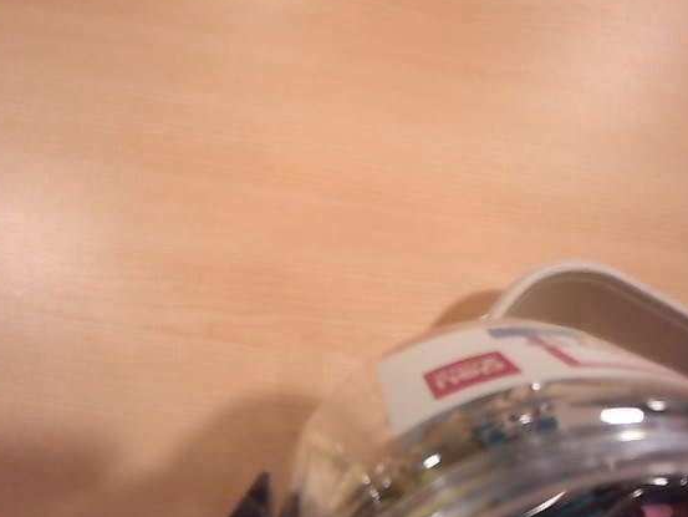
1. Estimate depth: pixel 531,64. I need it in mm. No need to be exact.
322 millimetres
2. In terms of distance from the camera, does pixel 209,332 exceed pixel 655,175?
Nope
3. What's the depth of pixel 296,304 in this frame, in mm? No need to be exact.
266 millimetres
4. For this image, determine the depth of pixel 238,269. I need it in mm. No need to be exact.
270 millimetres
5. What's the range from the camera to pixel 352,107, in mm? No need to be exact.
305 millimetres
6. How far is pixel 326,288 from me, looking through this camera, in mm? No need to be exact.
269 millimetres
